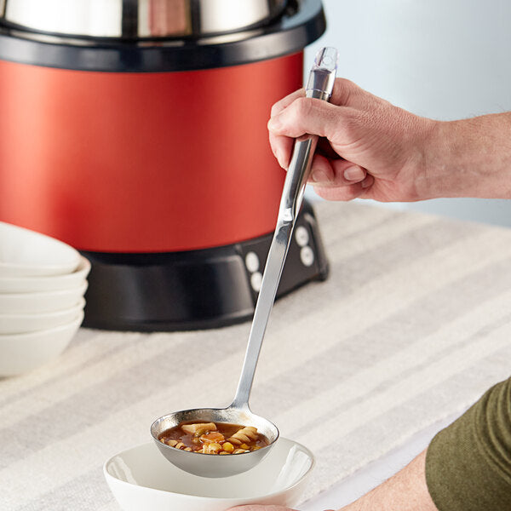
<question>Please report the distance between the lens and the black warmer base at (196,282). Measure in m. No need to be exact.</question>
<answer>Approx. 1.37 m.</answer>
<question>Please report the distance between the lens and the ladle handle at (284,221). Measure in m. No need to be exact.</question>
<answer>Approx. 1.05 m.</answer>
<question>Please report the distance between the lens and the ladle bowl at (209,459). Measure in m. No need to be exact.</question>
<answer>Approx. 0.97 m.</answer>
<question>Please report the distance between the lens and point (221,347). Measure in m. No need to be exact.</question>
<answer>Approx. 1.35 m.</answer>
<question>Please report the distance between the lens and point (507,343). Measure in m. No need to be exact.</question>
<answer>Approx. 1.35 m.</answer>
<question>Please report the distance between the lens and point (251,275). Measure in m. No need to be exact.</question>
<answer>Approx. 1.40 m.</answer>
